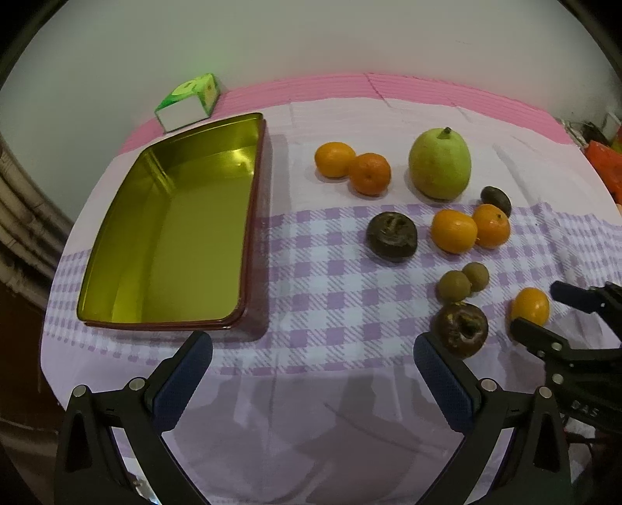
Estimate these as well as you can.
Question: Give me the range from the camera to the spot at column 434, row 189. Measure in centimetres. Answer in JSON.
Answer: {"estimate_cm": 18}

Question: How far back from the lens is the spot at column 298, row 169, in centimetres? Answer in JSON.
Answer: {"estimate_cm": 24}

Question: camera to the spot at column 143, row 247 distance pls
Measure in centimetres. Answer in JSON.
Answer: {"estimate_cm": 21}

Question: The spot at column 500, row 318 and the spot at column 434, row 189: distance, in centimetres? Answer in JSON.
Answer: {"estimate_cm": 12}

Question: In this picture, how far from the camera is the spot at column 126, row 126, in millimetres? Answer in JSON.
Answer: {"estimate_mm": 399}

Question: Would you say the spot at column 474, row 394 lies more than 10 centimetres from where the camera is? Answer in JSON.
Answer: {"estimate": false}

